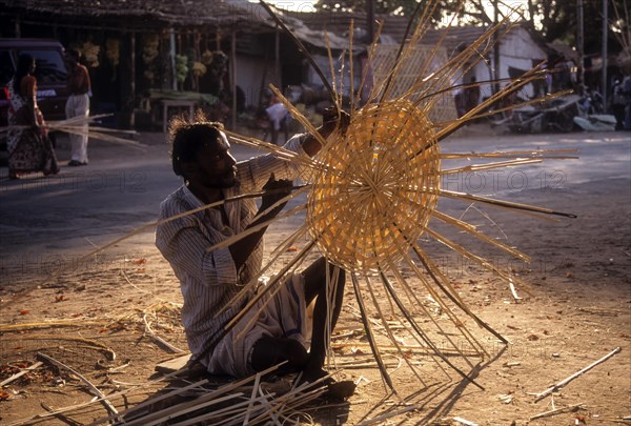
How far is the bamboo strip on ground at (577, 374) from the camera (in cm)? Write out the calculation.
Edge pixels: (533, 401), (621, 348)
Actual span ≈ 40.7 cm
Span in pixels = √((621 − 533)² + (401 − 348)²) = 103 px
Focal length ≈ 840 px
Depth = focal length × actual span ÷ span in pixels = 840 × 40.7 ÷ 103 = 331.9 cm
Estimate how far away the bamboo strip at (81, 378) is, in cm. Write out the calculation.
Edge pixels: (41, 352), (118, 413)
Actual span ≈ 38.4 cm
Span in pixels = √((118 − 41)² + (413 − 352)²) = 98 px
Depth = focal length × actual span ÷ span in pixels = 840 × 38.4 ÷ 98 = 329.1 cm
